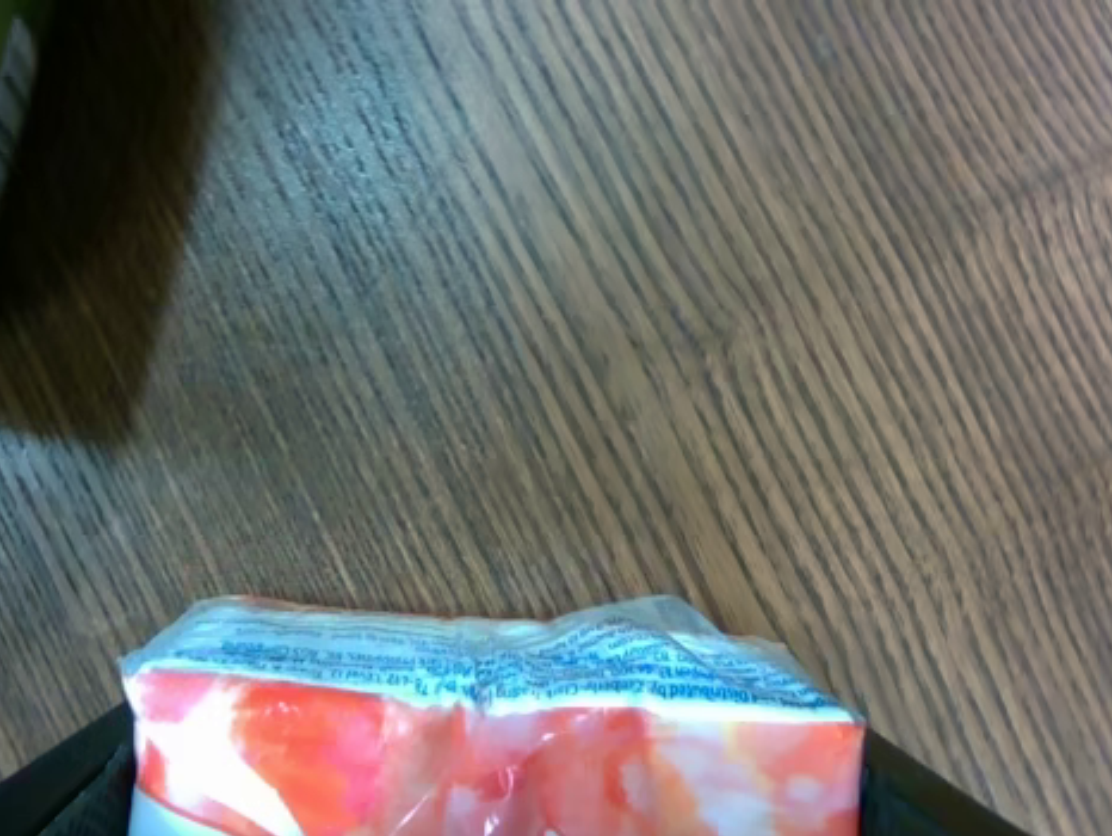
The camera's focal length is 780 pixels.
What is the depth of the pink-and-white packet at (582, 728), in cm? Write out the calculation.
True size: about 6.6 cm
Opposite edges: (134, 728), (862, 728)
Apparent size = 862 - 134 = 728 px
Depth = focal length * true size / apparent size = 780 * 6.6 / 728 = 7.1 cm
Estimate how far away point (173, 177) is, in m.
0.10
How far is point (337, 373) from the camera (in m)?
0.10
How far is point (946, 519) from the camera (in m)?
0.10
